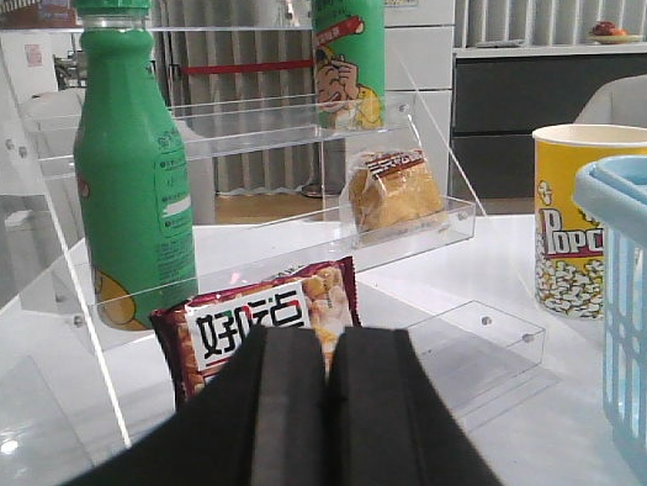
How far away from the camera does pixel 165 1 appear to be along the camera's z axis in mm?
493

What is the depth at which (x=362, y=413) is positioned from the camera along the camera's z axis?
0.281 feet

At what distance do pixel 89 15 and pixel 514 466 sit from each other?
0.379 metres

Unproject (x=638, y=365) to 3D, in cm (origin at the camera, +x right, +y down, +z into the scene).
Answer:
(18.9, 7.3, 36.3)

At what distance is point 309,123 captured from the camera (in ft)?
1.698

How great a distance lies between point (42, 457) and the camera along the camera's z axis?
1.406 feet

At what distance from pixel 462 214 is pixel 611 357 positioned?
0.181m

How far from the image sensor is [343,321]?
0.410 m

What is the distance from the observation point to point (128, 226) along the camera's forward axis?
1.189 feet

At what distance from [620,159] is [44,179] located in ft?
1.259

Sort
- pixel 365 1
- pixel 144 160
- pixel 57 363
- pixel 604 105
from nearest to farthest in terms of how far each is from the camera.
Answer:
pixel 144 160
pixel 365 1
pixel 57 363
pixel 604 105

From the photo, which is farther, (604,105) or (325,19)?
(604,105)

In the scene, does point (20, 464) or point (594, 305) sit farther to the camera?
point (594, 305)

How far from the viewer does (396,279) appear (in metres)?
0.715

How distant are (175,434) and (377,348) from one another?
0.039 m

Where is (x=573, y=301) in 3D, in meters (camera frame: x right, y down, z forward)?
(0.245, 0.057, 0.593)

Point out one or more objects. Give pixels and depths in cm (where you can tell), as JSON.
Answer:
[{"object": "bread", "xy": [392, 191], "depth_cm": 49.9}, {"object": "maroon-edged snack packet", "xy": [263, 321]}, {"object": "popcorn cup", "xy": [594, 217]}]

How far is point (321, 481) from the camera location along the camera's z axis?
0.076 meters
